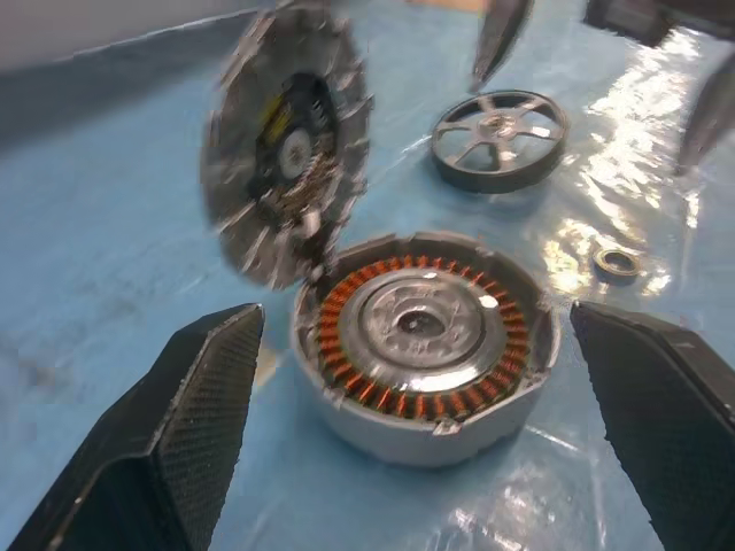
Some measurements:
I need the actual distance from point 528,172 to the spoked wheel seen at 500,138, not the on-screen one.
3.3 cm.

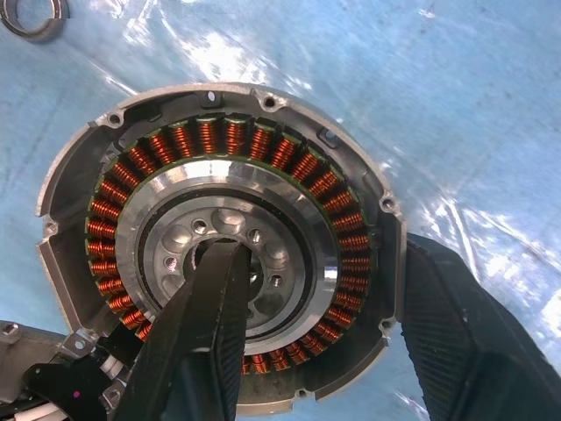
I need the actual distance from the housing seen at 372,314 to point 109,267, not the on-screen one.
7.9 cm.

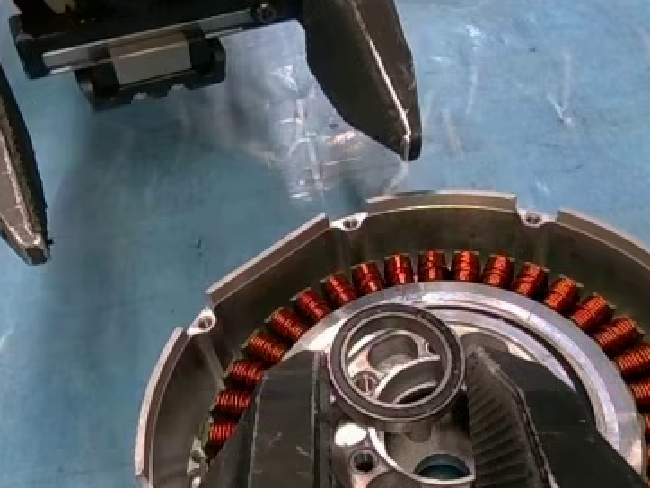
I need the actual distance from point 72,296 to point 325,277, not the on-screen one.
7.7 cm.

